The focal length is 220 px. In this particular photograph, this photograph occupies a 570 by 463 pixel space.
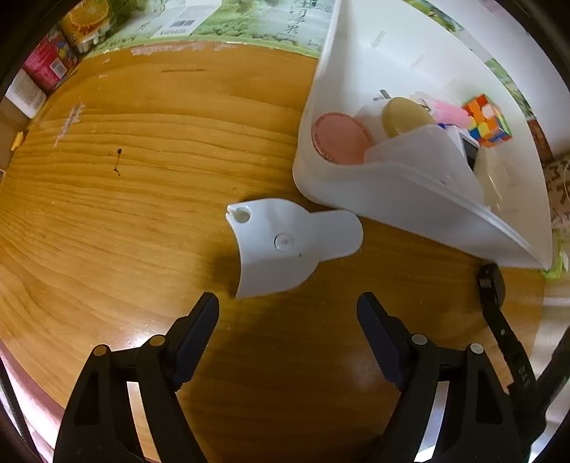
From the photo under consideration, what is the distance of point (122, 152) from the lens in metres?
0.13

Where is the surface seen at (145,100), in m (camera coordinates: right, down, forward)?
(-0.122, -0.120, 0.133)

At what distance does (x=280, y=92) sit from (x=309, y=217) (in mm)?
113

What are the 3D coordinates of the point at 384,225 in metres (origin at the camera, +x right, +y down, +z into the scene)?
(0.075, -0.010, 0.153)

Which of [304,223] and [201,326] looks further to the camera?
[304,223]

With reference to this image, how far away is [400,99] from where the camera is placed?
0.12 m

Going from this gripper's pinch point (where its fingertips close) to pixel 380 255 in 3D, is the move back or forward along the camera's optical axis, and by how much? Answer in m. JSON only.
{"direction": "forward", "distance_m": 0.020}

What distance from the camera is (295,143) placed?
149mm

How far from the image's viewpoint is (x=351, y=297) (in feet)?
0.47

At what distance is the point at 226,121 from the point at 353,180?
0.11 meters

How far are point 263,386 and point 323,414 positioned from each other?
0.06m

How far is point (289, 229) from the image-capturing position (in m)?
0.12

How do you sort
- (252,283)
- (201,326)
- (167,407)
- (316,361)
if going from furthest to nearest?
(316,361) → (252,283) → (201,326) → (167,407)

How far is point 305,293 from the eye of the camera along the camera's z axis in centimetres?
14.0

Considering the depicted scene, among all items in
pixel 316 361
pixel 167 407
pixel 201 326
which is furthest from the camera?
pixel 316 361

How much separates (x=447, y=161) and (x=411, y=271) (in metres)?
0.10

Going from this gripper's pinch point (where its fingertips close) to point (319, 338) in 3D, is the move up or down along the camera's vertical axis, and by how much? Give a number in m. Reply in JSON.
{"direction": "down", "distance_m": 0.034}

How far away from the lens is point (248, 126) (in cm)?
14.4

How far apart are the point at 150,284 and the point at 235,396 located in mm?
100

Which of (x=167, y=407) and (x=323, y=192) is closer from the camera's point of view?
(x=167, y=407)

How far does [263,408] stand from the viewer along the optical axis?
0.419 ft

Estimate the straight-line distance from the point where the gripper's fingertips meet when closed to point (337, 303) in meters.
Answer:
0.04

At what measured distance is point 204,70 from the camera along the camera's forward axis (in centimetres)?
14.3

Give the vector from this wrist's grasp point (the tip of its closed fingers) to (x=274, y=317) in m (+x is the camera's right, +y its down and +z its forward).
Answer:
(-0.007, 0.017, 0.005)

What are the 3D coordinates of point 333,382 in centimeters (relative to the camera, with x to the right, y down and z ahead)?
(3.7, 11.0, 13.8)

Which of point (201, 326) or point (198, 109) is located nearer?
point (201, 326)

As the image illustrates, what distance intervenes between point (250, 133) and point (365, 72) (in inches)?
5.74
